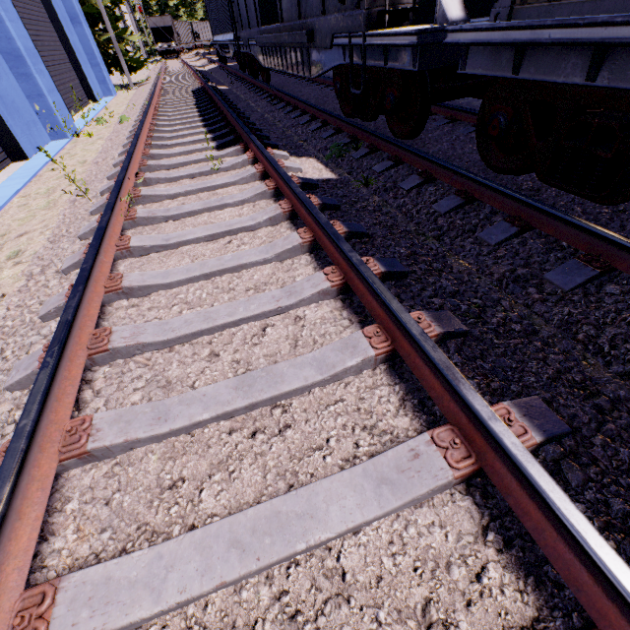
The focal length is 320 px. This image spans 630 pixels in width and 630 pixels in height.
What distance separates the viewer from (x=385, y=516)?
1.40 metres

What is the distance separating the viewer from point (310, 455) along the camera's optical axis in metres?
1.65

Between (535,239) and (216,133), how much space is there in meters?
6.74

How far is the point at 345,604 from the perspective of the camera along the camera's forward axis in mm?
1214

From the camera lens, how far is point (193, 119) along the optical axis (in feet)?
27.8

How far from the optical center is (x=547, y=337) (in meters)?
2.20

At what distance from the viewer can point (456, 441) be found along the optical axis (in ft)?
4.66

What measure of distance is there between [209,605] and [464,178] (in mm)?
4270

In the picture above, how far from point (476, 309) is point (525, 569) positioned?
1624mm

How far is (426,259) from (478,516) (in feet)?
6.99

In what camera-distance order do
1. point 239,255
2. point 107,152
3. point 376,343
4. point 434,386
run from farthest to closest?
1. point 107,152
2. point 239,255
3. point 376,343
4. point 434,386

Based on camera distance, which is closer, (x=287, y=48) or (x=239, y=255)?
(x=239, y=255)

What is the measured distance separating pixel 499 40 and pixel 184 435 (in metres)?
3.97

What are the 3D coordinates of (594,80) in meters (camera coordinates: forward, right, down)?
(2.30, 2.04, -1.71)

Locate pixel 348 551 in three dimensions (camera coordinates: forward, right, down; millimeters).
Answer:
(1330, 143, 1000)

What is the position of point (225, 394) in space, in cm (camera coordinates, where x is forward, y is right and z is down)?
(188, -53, 47)

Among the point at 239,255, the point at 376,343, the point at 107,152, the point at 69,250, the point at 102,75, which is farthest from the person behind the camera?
the point at 102,75

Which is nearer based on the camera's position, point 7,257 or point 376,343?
point 376,343

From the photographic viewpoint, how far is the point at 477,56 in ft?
10.2

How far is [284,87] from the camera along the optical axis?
12.1 m

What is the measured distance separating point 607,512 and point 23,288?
4800mm

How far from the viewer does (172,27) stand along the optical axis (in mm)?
40094
